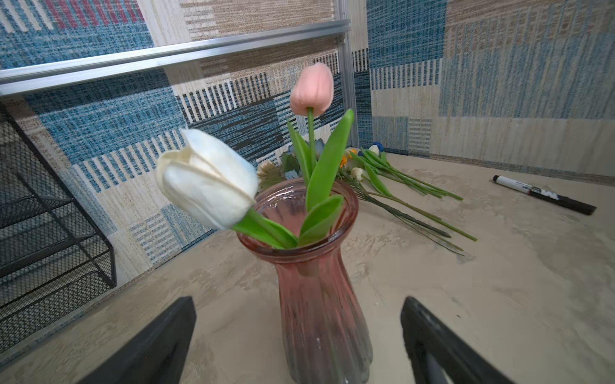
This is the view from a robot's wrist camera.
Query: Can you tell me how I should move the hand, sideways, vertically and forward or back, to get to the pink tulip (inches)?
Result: Head 0.5 in to the right, 2.9 in up and 5.0 in forward.
